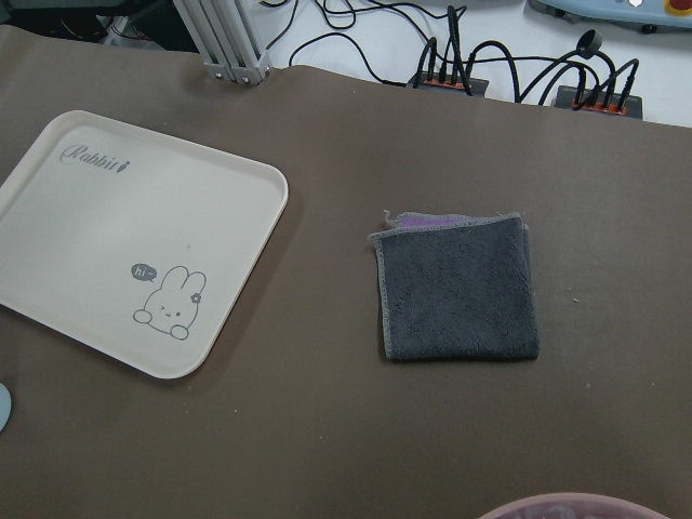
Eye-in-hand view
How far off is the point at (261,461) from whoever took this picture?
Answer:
From where the picture was taken, the point at (261,461) is about 15.4 inches away.
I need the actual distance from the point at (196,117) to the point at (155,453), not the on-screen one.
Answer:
The real-world distance between the point at (196,117) and the point at (155,453) is approximately 13.5 inches.
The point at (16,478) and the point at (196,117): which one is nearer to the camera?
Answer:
Between the point at (196,117) and the point at (16,478), the nearer to the camera turns out to be the point at (16,478).
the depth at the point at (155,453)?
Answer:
The point at (155,453) appears at a camera distance of 16.0 inches.
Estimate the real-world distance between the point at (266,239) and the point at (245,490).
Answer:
From the point at (266,239) to the point at (245,490) it is 8.3 inches.
